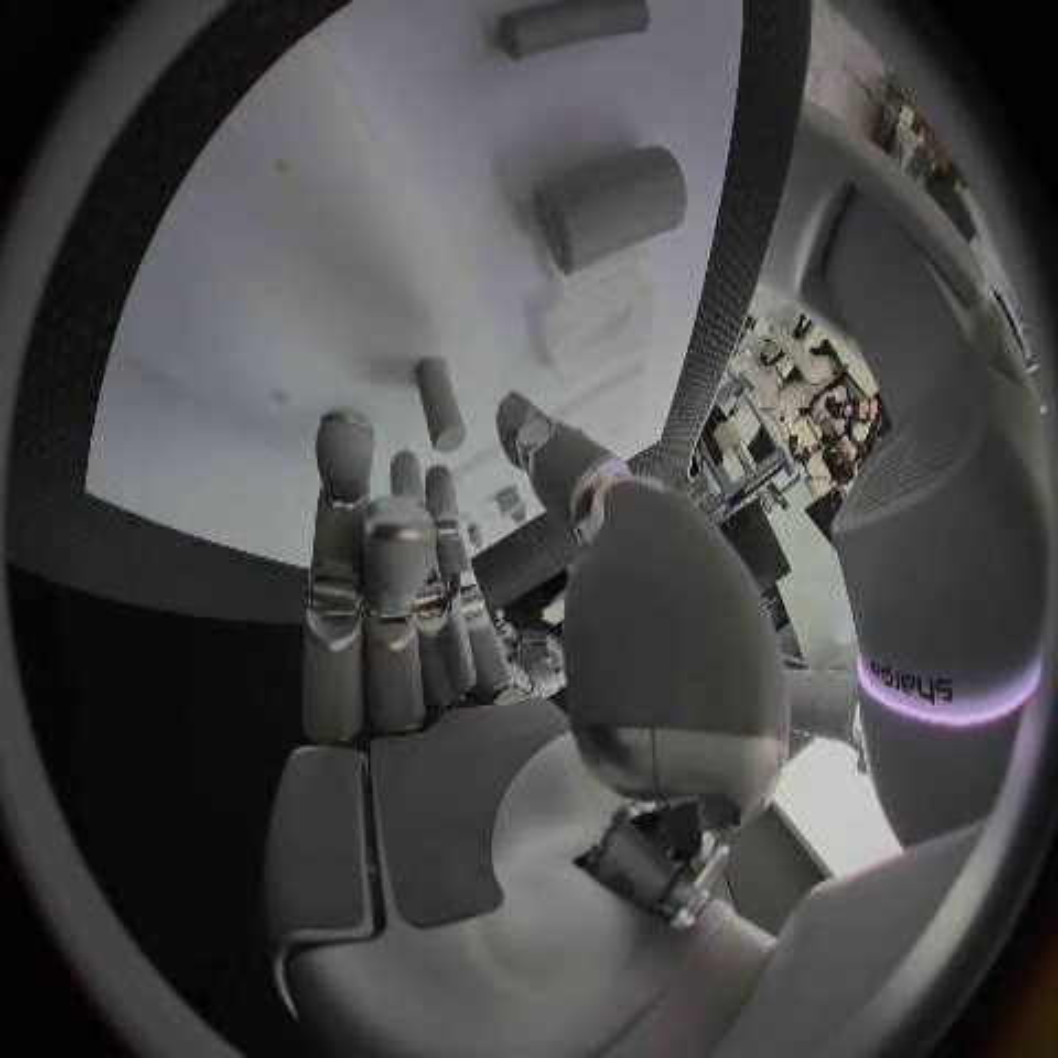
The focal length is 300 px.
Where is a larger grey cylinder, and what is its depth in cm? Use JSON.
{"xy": [611, 206], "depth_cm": 8.5}
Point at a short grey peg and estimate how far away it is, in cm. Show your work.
Location: (441, 404)
Edges: (427, 357), (452, 451)
Size in the image = √((452 - 427)² + (451 - 357)²) = 97 px
Real size ≈ 4.2 cm
Depth = focal length · real size / size in the image = 300 · 4.2 / 97 = 13.0 cm
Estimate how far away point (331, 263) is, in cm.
7.9
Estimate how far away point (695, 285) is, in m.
0.167
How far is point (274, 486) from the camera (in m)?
0.140
